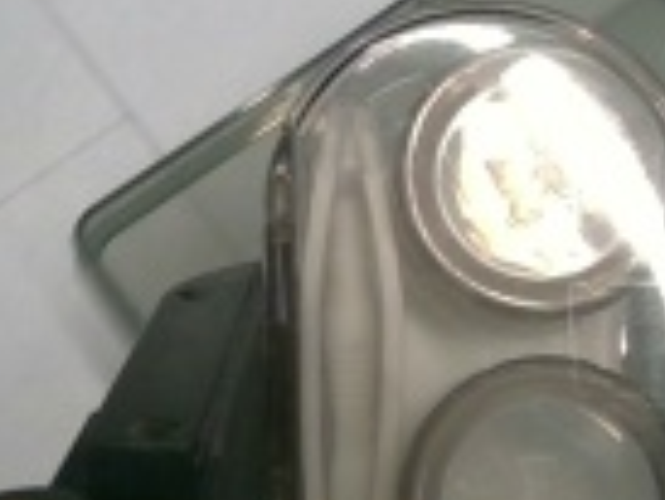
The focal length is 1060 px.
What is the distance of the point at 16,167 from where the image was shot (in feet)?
0.689

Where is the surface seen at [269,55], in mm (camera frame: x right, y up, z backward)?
(-12, 38, -213)

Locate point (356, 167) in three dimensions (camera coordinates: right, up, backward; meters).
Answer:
(0.002, 0.006, -0.083)

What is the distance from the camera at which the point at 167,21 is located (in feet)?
0.722

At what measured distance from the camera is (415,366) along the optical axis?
8.0 centimetres

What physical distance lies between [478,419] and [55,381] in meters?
0.127

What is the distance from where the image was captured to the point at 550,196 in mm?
82

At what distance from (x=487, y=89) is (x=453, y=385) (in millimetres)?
23

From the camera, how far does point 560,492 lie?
7.8 cm

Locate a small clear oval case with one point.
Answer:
(492, 356)

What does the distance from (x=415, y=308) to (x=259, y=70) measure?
13.9 centimetres

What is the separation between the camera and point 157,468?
68mm

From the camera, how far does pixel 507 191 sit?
8.2 centimetres

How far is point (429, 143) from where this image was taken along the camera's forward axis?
0.082m
